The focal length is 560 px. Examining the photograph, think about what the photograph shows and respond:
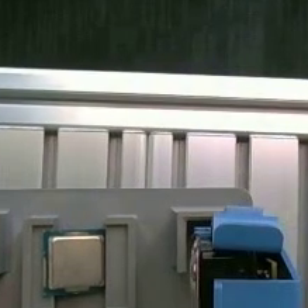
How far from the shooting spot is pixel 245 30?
1195 millimetres

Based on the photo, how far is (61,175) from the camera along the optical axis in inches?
13.66

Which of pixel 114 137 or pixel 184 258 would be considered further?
pixel 114 137

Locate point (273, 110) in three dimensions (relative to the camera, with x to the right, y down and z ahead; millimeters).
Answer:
(77, -28, 354)

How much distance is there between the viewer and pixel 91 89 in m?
0.353

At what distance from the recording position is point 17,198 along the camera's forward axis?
1.110 ft

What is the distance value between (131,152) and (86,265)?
0.242ft

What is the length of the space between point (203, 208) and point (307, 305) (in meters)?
0.090

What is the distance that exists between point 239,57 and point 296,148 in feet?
2.857

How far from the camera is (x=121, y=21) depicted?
3.943 ft

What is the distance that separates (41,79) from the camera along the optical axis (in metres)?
0.355

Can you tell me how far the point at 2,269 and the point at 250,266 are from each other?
8.70 inches

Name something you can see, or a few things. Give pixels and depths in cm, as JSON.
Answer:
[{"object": "chip", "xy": [76, 263], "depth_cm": 32.5}]

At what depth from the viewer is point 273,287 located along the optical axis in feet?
0.408

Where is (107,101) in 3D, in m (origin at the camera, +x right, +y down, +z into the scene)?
(-0.029, -0.033, 0.357)

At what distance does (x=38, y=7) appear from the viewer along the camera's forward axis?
1.211 meters

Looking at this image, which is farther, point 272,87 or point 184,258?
point 272,87

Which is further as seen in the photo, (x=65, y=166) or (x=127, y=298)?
(x=65, y=166)
